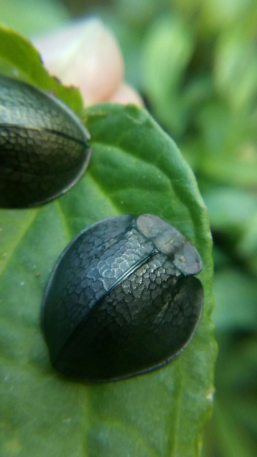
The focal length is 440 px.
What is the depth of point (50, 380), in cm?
3.3
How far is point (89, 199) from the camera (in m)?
0.036
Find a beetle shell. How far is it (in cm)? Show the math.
Location: (122, 299)
Endpoints: (61, 372), (178, 232)
Span in pixels = √((178 - 61)² + (372 - 232)²) = 182 px
Physical span ≈ 1.4 cm
Distance from the camera = focal length × physical span / span in pixels = 440 × 1.4 / 182 = 3.4 cm
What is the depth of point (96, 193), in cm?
3.6
